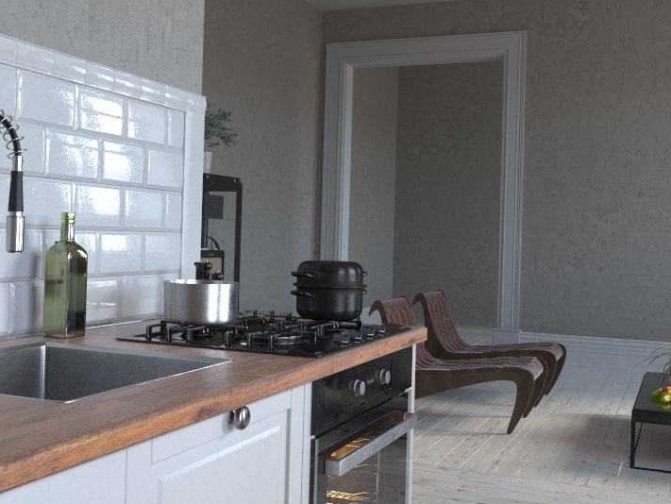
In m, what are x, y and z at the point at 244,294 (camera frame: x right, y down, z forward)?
(-0.75, 0.36, 6.97)

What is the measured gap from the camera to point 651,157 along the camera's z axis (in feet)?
22.9

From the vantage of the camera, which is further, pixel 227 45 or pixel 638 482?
pixel 227 45

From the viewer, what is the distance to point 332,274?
2061 millimetres

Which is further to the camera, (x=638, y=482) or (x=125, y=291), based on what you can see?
(x=638, y=482)

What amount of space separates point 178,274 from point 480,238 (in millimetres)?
7778

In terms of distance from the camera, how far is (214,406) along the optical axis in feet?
4.21

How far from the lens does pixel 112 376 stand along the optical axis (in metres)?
1.72

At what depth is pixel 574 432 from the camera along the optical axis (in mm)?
4829

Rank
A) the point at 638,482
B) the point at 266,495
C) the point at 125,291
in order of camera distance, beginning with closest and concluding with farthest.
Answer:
the point at 266,495
the point at 125,291
the point at 638,482

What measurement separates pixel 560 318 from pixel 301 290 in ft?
18.4

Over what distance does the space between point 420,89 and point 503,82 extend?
2.83m

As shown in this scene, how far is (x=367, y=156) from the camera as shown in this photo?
9470mm

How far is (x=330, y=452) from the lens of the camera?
1.75 metres

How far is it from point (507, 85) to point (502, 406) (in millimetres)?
3176

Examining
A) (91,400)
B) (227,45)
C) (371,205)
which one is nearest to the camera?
(91,400)

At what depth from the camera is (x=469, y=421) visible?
16.6 ft

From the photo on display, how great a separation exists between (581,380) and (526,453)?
8.18ft

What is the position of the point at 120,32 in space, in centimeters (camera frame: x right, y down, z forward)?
(-58, -59, 225)

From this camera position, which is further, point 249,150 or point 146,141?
point 249,150

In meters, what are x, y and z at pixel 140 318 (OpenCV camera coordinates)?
(-0.53, 0.18, 2.31)

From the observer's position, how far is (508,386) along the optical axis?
630 cm

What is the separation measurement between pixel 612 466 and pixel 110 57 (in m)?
3.16
